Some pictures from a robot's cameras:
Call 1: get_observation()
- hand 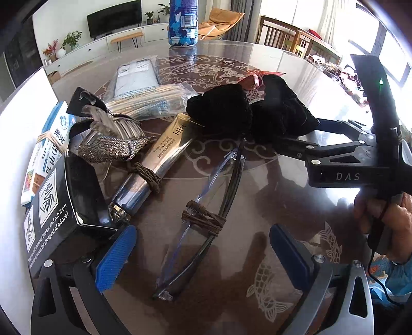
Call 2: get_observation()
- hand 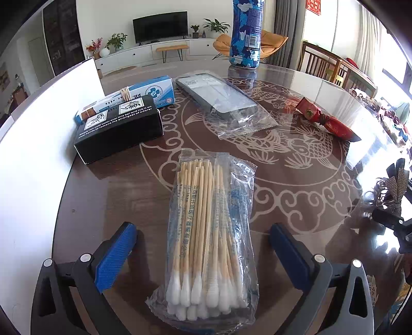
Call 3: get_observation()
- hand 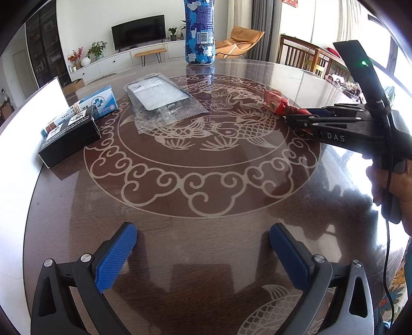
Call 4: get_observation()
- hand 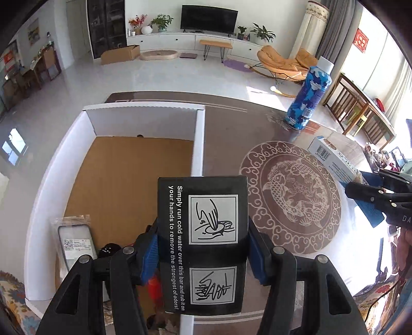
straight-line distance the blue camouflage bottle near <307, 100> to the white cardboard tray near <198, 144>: 42.5 centimeters
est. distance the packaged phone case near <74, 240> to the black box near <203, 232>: 30.1 centimeters
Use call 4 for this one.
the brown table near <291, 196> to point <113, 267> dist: 39.3 centimeters
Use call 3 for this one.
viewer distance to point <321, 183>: 13.7 centimeters
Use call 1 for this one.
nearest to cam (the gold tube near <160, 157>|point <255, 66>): the gold tube near <160, 157>
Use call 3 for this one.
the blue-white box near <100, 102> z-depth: 19.2 centimeters
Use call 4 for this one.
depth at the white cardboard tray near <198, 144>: 23.7 centimeters
